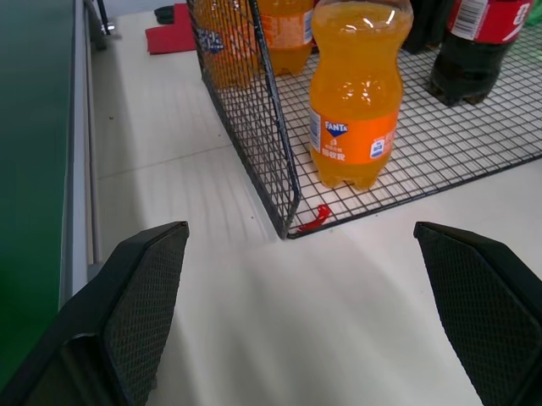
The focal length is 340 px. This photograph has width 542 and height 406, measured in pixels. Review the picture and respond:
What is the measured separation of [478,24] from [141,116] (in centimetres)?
33.2

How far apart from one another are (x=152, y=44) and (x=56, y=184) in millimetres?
332

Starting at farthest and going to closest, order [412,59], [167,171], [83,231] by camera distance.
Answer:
[412,59], [167,171], [83,231]

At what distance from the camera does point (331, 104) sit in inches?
8.61

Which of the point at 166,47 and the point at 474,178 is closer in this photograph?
the point at 474,178

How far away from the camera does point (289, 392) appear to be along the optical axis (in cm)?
17.7

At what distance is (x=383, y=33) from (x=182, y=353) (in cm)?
21.7

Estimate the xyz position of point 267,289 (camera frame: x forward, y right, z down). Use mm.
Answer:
(219, -3, 56)

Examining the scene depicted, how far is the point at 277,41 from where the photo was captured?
355 millimetres

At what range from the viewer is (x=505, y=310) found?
6.5cm

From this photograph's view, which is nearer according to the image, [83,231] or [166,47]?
[83,231]

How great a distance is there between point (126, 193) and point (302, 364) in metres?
0.20

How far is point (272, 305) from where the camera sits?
8.32 inches

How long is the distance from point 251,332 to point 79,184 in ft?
0.43

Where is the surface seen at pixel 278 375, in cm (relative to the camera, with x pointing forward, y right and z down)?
(18.3, 0.4, 9.5)

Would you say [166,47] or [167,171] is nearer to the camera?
[167,171]

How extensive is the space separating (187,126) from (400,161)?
0.694 ft

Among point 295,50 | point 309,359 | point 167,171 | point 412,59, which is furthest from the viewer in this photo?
point 412,59

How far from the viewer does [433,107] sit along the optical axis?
356mm

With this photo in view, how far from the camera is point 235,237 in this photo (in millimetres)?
249

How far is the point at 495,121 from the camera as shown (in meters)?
0.34

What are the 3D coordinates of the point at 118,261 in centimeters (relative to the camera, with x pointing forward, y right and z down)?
(7.2, -3.3, 1.2)

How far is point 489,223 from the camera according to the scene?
9.72 inches
